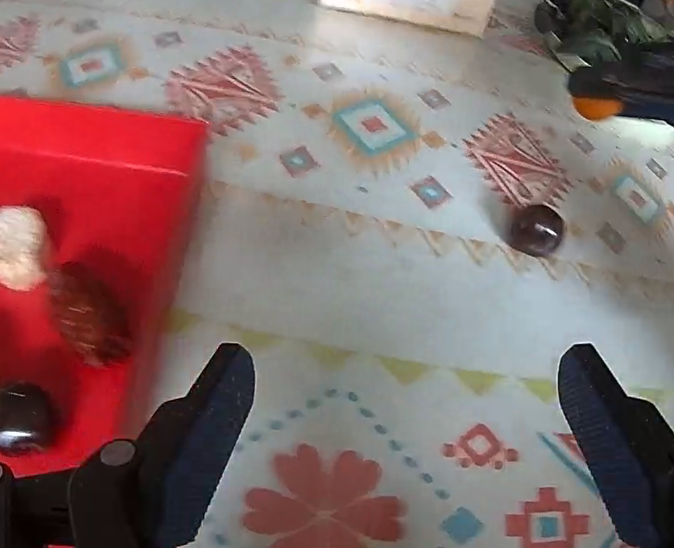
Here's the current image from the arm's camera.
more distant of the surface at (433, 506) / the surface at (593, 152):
the surface at (593, 152)
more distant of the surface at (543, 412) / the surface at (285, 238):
the surface at (285, 238)
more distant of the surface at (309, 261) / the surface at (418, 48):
the surface at (418, 48)
